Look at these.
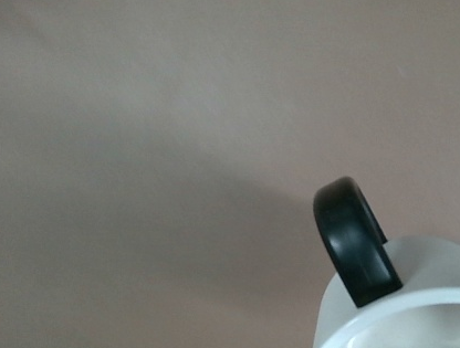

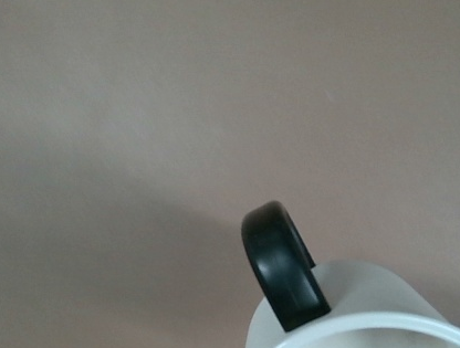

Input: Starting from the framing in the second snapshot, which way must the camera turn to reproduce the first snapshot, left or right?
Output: Left
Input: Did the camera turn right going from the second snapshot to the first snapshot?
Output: No
